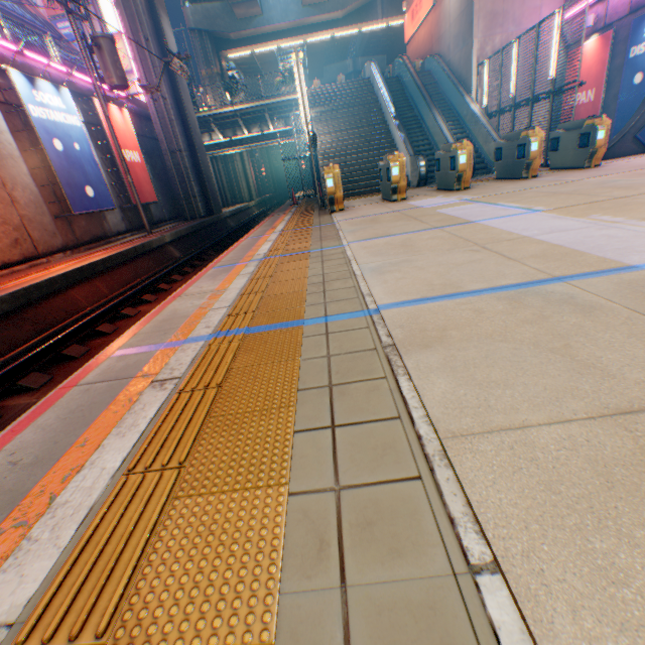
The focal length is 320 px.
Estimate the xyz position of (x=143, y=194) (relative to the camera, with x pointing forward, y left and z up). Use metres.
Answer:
(16.33, 9.06, 6.51)

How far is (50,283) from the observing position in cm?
774

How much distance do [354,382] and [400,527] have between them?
34.3 inches

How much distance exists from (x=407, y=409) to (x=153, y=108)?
22.0 meters

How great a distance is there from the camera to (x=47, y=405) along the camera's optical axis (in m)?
2.24

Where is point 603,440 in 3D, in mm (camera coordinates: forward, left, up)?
(1236, -1076, -454)

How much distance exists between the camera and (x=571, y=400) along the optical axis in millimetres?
1448

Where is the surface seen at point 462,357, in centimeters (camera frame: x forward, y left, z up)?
(189, -82, -20)

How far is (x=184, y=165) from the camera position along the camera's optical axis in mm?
18891

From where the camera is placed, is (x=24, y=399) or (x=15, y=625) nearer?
(x=15, y=625)

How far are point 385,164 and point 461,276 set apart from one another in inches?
333

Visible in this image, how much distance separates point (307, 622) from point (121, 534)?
0.80 m

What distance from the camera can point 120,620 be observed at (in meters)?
0.97

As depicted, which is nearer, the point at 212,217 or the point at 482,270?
the point at 482,270

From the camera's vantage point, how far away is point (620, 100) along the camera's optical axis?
13.2 meters

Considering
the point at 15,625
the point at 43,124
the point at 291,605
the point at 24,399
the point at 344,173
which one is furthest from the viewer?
the point at 344,173

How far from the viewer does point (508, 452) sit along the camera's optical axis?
126 cm

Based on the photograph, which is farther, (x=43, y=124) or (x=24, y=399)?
(x=43, y=124)

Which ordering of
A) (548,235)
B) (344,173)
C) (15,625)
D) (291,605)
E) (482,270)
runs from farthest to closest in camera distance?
(344,173), (548,235), (482,270), (15,625), (291,605)

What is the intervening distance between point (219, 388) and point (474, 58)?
21385 millimetres

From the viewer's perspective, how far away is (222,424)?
1.72m

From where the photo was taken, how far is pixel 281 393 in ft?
6.21

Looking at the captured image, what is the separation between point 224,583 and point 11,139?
1498cm
